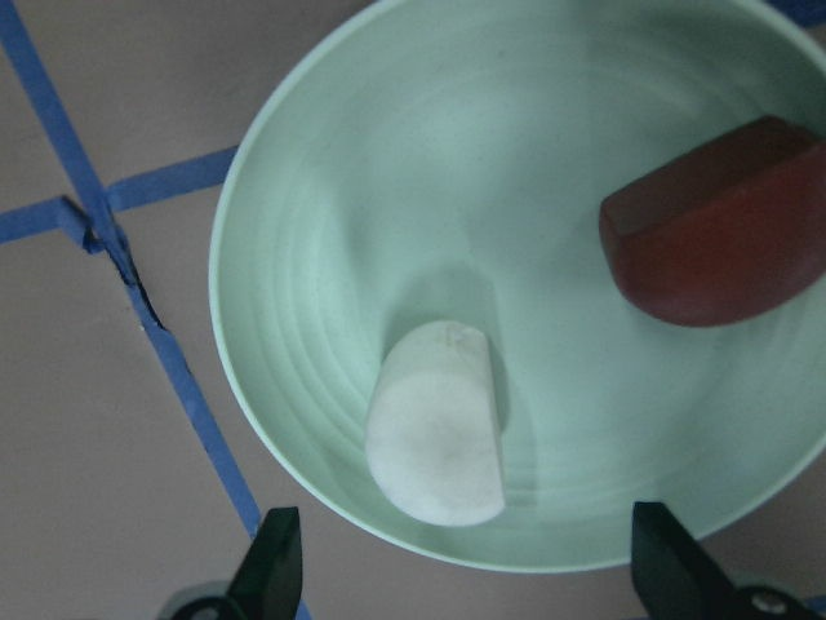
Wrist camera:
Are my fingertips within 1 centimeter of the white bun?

no

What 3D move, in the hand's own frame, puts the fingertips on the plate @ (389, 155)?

left: 2.1 centimeters, up: 10.2 centimeters and forward: 3.0 centimeters

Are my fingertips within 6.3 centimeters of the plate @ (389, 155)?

no

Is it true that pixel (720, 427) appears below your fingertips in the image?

no

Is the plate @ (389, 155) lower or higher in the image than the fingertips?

higher

